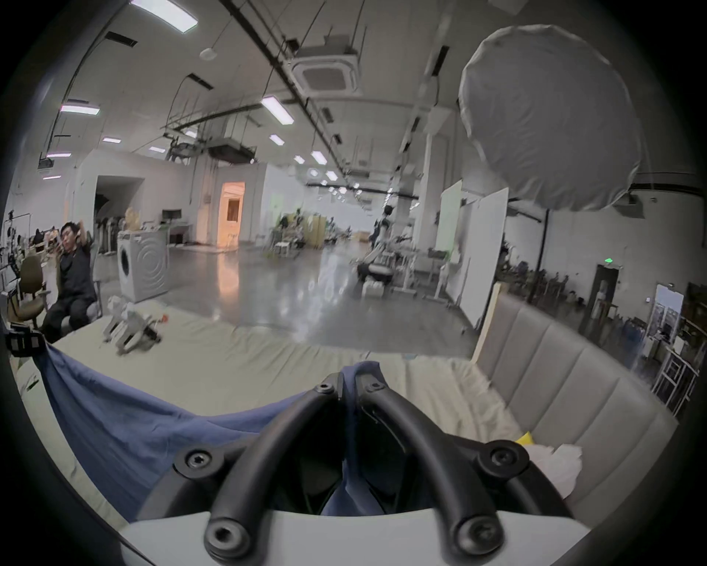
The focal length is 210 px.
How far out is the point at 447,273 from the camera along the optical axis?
3.857m

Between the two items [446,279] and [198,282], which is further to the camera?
[446,279]

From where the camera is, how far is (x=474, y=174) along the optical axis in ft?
17.096

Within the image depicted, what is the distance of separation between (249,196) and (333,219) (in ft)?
9.995

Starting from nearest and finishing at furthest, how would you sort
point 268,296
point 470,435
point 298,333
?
point 470,435
point 298,333
point 268,296

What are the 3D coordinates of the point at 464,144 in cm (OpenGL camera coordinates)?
(316.7, 399.4, -460.0)

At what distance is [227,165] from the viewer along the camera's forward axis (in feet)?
19.258

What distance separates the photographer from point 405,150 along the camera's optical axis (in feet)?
19.322

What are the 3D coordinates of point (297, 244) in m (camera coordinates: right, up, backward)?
(-1.845, 1.289, -6.617)

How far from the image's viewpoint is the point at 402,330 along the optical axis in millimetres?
2266

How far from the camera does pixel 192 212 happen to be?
5463 mm

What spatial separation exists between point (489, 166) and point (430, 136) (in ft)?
18.248

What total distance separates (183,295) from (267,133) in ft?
20.465

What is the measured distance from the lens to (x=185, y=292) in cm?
232.1

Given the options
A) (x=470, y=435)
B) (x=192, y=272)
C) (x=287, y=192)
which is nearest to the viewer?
(x=470, y=435)

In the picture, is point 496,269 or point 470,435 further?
point 496,269

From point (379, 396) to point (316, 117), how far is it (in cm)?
655.4

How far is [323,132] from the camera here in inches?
210.06

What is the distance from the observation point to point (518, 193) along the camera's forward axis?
699 millimetres

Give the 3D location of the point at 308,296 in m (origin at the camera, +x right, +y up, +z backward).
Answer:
(-0.646, -0.190, -2.958)

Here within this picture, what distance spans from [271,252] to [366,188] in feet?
12.632

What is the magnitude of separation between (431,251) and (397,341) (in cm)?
200.7

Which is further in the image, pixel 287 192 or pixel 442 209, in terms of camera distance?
pixel 287 192
